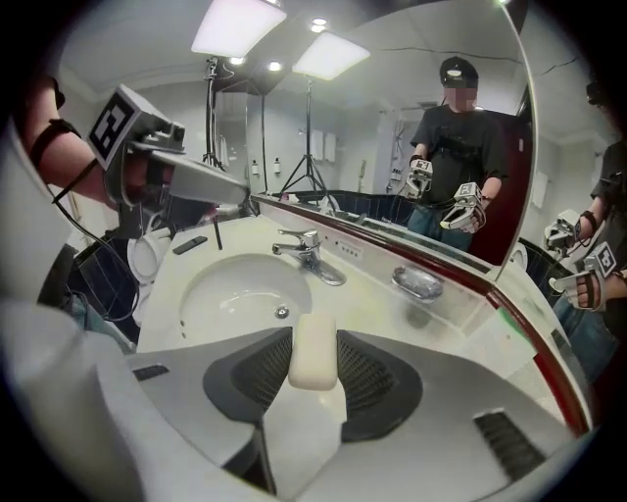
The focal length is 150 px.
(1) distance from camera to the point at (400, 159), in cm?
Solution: About 180.2 cm.
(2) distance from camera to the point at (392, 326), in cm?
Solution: About 27.2 cm.
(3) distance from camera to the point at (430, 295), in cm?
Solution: About 23.1 cm.
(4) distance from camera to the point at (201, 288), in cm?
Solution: About 40.8 cm.
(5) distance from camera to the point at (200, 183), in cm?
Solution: About 10.7 cm.
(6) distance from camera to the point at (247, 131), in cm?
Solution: About 118.5 cm.
